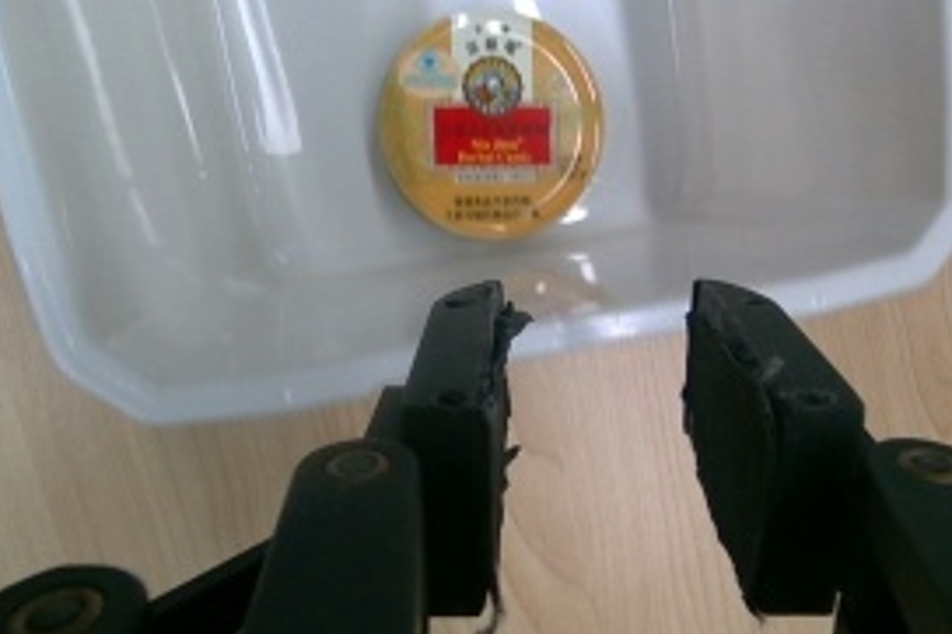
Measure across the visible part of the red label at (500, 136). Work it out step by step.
Real size ≈ 3.5 cm
Endpoints: (435, 136), (551, 136)
Size in pixels = 551 − 435 = 116 px
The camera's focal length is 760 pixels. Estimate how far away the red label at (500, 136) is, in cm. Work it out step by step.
Depth = focal length × real size ÷ size in pixels = 760 × 3.5 ÷ 116 = 22.9 cm
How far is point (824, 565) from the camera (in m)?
0.08
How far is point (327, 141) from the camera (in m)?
0.25
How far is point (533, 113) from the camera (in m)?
0.23
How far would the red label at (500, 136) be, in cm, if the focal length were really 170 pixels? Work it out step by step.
Depth = focal length × real size ÷ size in pixels = 170 × 3.5 ÷ 116 = 5.1 cm
